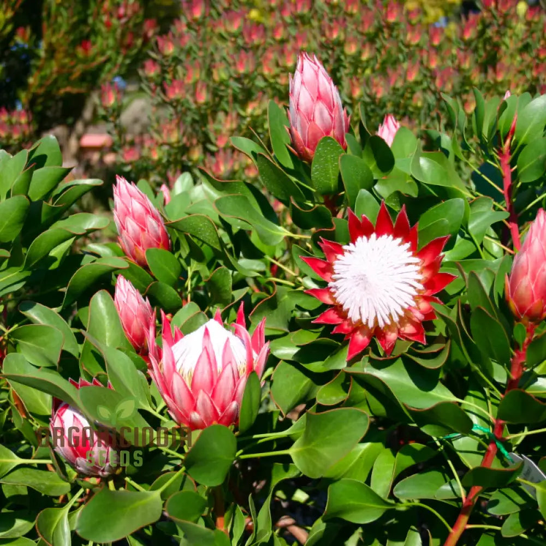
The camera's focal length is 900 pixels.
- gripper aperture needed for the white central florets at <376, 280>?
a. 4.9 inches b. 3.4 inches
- b
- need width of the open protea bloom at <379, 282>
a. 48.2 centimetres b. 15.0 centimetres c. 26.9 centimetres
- b
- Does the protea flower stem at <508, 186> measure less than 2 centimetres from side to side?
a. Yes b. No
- a
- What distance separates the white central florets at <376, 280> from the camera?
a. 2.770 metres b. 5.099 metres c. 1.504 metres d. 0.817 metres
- d
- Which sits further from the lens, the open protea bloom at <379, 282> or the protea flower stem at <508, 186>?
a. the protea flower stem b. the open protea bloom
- a
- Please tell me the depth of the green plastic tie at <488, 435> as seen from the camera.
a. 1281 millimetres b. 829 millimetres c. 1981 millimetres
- b
